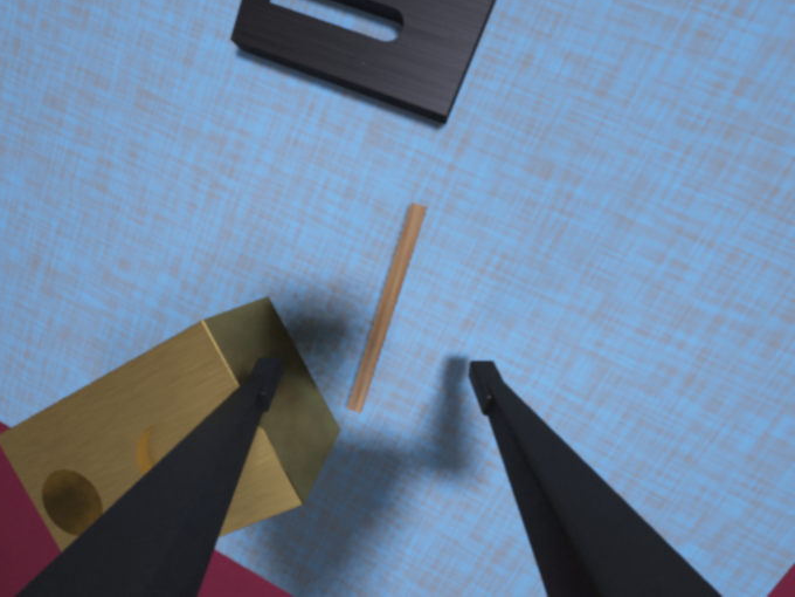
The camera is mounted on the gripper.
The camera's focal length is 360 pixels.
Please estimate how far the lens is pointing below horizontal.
78 degrees
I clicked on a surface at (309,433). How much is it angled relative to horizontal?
90 degrees
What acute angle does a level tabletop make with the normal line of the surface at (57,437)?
90 degrees
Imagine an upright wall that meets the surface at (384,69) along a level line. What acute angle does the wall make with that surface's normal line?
0 degrees
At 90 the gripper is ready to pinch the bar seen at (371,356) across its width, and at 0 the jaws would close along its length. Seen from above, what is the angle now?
74 degrees
